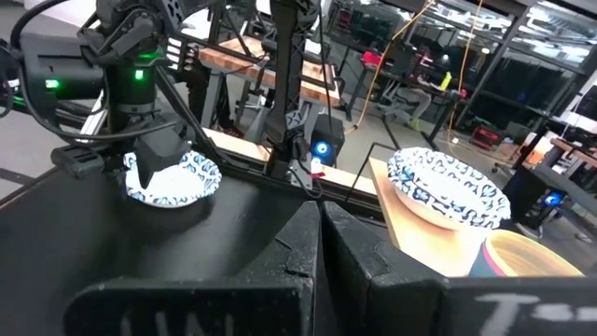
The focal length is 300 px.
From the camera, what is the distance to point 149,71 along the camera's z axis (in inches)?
14.40

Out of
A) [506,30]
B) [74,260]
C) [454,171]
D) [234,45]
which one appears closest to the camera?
[74,260]

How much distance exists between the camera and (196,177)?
1.965 ft

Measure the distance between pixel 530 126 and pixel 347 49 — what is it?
2.776 metres

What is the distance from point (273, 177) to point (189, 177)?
0.591ft

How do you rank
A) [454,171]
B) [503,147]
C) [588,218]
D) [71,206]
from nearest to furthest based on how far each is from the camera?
[71,206], [454,171], [588,218], [503,147]

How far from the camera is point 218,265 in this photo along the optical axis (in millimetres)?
447

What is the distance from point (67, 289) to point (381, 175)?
1.581 ft

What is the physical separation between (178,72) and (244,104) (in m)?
0.936

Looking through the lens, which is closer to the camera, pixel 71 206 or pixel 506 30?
pixel 71 206

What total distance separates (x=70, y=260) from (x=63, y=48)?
257 mm

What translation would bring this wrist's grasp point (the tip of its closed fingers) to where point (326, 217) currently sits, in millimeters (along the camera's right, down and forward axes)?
(-2, -4, -17)

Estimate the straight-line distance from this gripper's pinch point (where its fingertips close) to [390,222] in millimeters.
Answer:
343

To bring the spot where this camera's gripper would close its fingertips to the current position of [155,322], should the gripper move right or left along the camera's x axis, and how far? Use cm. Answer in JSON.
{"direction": "left", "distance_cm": 2.7}

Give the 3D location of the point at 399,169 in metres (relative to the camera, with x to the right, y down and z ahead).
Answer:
(0.154, 0.002, 0.455)

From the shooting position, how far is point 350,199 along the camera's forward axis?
27.87 inches

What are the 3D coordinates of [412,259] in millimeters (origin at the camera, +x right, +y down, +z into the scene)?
(26, 20, 68)

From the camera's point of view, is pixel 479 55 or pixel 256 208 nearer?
pixel 256 208

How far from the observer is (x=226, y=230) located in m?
0.517

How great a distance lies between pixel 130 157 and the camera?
16.83 inches

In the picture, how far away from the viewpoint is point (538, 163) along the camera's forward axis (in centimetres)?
322.7

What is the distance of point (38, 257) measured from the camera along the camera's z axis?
0.374 meters

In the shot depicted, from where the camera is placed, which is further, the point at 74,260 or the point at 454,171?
the point at 454,171

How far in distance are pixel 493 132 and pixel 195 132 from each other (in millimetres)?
4909

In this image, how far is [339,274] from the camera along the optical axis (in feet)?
0.263

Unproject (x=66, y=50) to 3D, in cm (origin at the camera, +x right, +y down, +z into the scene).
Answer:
(-23.6, -12.0, 31.0)

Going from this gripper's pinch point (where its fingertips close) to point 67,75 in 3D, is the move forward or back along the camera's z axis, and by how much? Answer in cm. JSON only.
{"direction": "forward", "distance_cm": 20.4}
